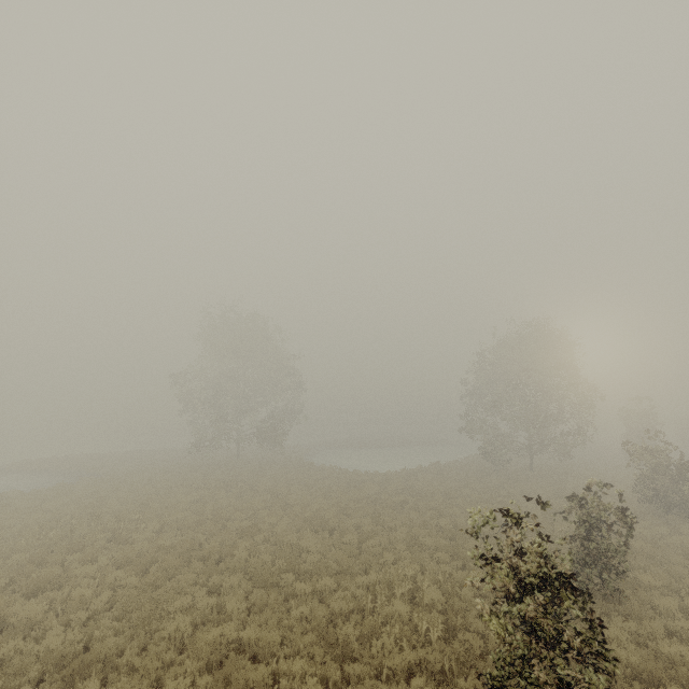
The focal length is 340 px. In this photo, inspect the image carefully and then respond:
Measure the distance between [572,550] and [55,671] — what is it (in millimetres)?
13926

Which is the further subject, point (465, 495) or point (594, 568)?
point (465, 495)

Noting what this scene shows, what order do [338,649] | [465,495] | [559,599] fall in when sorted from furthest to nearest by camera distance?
[465,495] → [338,649] → [559,599]

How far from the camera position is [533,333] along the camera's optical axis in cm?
3028

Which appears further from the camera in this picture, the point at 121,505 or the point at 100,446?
the point at 100,446

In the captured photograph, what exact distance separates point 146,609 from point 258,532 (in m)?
6.79

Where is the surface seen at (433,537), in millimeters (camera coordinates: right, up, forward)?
(3863, -8405, 14984)

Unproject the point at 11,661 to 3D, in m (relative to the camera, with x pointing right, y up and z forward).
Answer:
(-6.98, -6.64, 7.21)

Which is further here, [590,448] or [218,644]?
[590,448]

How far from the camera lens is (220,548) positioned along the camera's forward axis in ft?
46.4

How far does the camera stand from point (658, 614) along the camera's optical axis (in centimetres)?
985

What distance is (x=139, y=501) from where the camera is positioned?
848 inches

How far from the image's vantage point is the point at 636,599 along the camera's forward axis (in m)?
10.3

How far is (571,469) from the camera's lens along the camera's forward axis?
3234 centimetres

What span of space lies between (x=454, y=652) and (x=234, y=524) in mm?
12397

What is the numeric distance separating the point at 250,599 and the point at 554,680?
787cm

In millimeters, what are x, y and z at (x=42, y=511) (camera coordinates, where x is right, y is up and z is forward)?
(-16353, -9066, 18656)

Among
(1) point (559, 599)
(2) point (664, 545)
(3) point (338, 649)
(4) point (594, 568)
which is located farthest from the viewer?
(2) point (664, 545)

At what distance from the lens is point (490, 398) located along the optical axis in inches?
1277

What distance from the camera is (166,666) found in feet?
25.4
